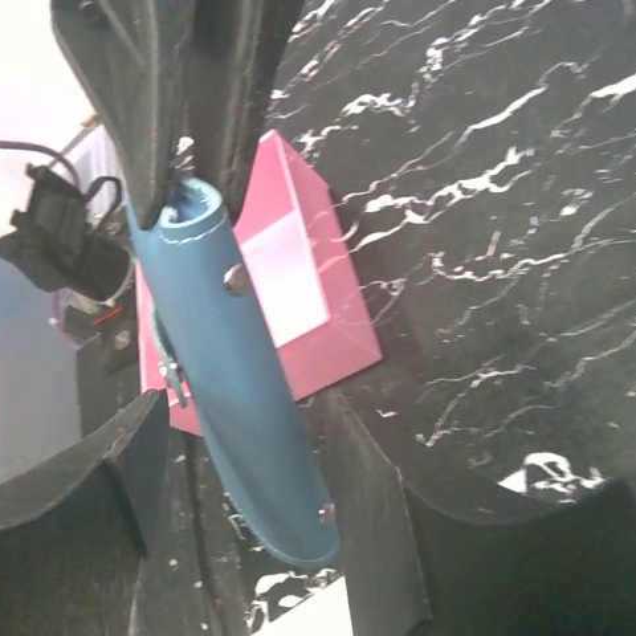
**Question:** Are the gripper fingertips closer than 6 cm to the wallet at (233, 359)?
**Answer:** Yes.

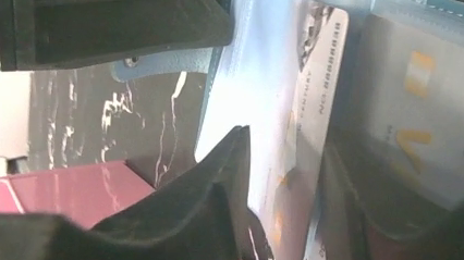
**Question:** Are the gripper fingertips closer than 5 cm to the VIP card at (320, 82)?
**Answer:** Yes.

